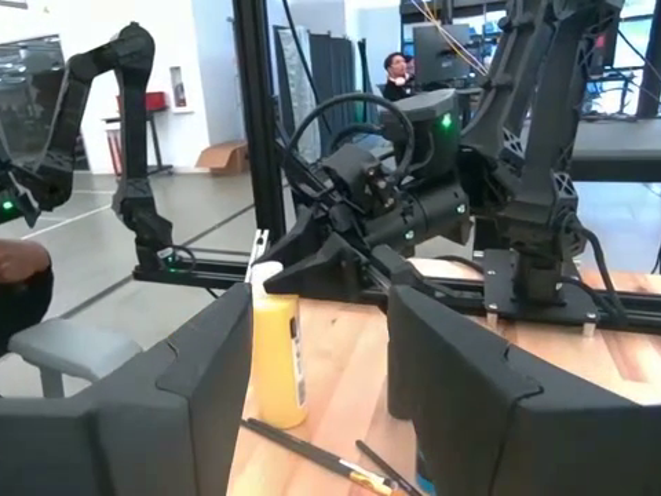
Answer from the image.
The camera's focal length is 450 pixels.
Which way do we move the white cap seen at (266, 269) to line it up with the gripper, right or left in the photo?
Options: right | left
right
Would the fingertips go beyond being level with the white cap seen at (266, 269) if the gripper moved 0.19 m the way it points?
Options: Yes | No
No
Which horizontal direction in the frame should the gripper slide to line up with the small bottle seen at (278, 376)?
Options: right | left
left
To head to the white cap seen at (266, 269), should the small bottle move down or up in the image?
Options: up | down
up
